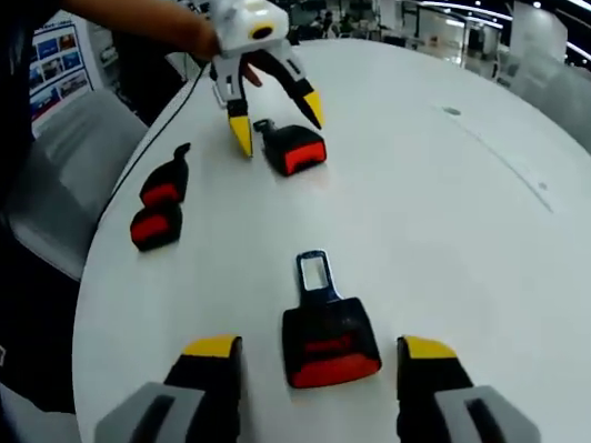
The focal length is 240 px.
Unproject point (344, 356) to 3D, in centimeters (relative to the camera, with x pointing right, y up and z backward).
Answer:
(2.3, -6.5, -9.7)

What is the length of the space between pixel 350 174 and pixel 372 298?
12.9 cm

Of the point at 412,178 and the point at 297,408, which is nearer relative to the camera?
the point at 297,408

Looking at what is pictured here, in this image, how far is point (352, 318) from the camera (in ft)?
0.361

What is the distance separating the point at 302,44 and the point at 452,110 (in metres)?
1.245

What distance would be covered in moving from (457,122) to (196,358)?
435 mm

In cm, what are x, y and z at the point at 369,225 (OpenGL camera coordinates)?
(5.9, -0.3, -18.2)

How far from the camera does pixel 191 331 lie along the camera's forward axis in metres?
0.144

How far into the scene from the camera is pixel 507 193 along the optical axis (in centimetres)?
18.3

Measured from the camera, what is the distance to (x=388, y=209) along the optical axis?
191mm

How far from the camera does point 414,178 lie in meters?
0.213

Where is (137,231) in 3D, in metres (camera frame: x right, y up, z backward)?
(-0.149, -0.007, -0.184)

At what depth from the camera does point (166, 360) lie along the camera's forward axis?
130 millimetres

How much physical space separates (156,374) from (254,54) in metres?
0.336

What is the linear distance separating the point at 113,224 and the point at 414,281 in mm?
346

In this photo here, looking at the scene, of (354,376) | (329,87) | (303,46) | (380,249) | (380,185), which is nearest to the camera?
(354,376)

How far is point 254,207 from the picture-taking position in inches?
8.48

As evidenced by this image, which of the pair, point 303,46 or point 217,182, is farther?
point 303,46

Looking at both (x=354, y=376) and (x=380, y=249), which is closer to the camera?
(x=354, y=376)

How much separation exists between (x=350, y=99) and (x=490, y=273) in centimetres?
35.6

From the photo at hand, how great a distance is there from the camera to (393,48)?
36.43 inches

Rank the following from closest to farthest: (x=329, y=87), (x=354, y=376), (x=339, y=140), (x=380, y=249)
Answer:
(x=354, y=376) → (x=380, y=249) → (x=339, y=140) → (x=329, y=87)

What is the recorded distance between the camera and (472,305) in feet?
0.401
